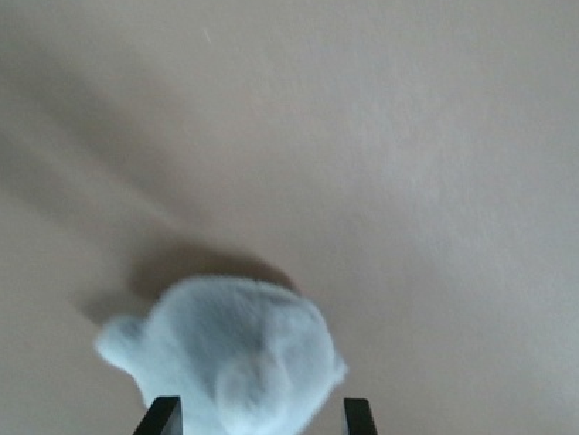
**Okay, the spot at pixel 414,347 versus the toy seen at 235,369: which one's closer to the camera? Tell me briefly.**
The toy seen at 235,369, by the look of it.

**Guess how far the spot at pixel 373,99 is from the lens. Tell me briefly.**
Roughly 245 mm from the viewpoint.

**What's the depth to the spot at pixel 156,428? Tell me briefly.**
Roughly 138 mm from the viewpoint.

**Now determine: the spot at pixel 111,306 or the spot at pixel 0,80, which is farther from the camera? Tell me briefly.**
The spot at pixel 111,306 is further.

**what is distance of the spot at pixel 500,298 to the camera
Tell me briefly.**
Roughly 300 mm from the viewpoint.

**Tell me how far into the scene the spot at pixel 38,298 sits, measured from the camera. Tell me briefly.**
I'd estimate 256 mm.

**Using depth, how far is the spot at pixel 500,298 from the spot at pixel 156,428? Tell me briefly.**
221 mm

